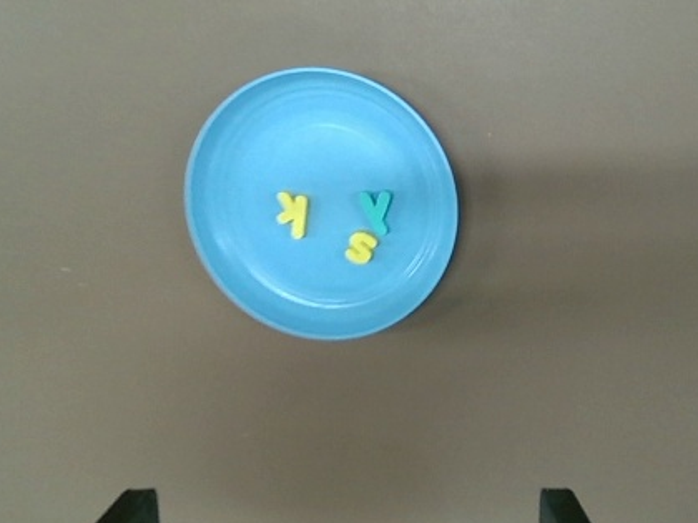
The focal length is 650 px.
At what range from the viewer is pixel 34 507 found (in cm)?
62.7

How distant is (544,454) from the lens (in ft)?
1.665

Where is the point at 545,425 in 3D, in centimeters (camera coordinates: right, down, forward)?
(15.6, 13.0, 50.0)

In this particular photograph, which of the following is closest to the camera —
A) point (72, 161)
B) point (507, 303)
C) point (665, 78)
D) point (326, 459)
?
point (665, 78)

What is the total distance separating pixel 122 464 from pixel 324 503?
187 mm

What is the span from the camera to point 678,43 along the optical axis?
40.1 cm

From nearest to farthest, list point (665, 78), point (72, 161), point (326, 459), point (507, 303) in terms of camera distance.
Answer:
1. point (665, 78)
2. point (507, 303)
3. point (72, 161)
4. point (326, 459)

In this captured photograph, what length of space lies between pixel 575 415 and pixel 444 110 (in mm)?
256

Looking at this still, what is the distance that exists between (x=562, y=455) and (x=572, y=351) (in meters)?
0.092

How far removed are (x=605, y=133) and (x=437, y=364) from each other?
21.2 cm

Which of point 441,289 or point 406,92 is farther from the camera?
point 441,289

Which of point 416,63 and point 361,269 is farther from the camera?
point 361,269

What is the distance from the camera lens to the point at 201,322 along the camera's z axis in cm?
53.2

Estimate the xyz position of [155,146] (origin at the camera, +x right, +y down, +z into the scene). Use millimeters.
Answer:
(-145, -86, 495)

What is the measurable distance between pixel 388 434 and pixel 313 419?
0.063m

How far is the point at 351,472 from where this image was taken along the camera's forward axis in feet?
1.795

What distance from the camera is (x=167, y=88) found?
1.572 ft

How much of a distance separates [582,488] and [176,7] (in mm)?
481

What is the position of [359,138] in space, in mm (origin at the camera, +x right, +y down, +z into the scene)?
(8, -87, 455)

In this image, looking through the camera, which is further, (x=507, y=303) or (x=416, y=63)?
(x=507, y=303)

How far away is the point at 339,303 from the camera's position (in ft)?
1.613

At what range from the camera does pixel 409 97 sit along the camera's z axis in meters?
0.446

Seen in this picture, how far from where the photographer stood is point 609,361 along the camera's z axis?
47.3 centimetres
